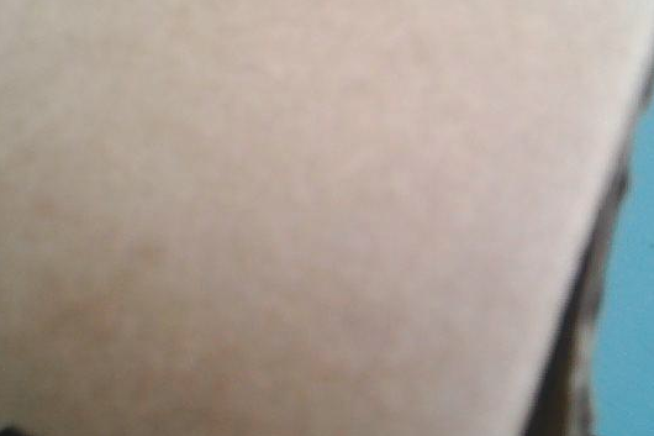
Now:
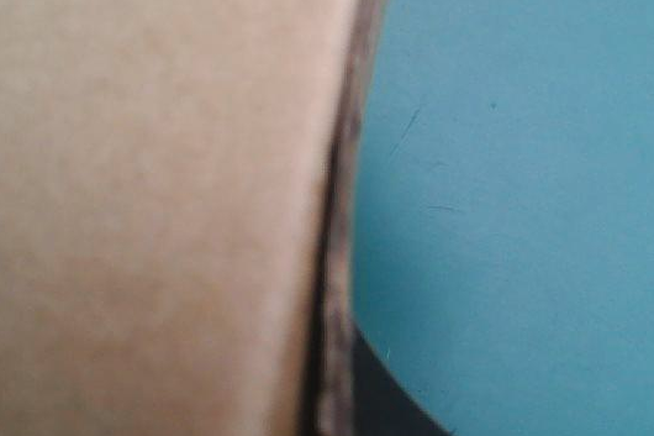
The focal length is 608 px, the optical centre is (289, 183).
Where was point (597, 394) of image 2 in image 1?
out of view
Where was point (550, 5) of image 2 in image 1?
out of view
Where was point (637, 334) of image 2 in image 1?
out of view
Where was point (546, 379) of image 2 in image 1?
out of view
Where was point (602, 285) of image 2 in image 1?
out of view
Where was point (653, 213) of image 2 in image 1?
out of view
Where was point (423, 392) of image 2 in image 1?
out of view
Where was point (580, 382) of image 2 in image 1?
out of view
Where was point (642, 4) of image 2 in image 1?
out of view
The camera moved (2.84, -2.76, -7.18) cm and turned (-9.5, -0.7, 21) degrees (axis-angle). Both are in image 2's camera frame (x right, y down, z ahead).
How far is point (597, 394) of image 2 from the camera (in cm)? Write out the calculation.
Match in image 1: out of view, so can't triangulate
Depth ≈ 27.7 cm
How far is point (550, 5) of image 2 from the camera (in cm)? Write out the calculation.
Match in image 1: out of view, so can't triangulate
Depth ≈ 29.6 cm
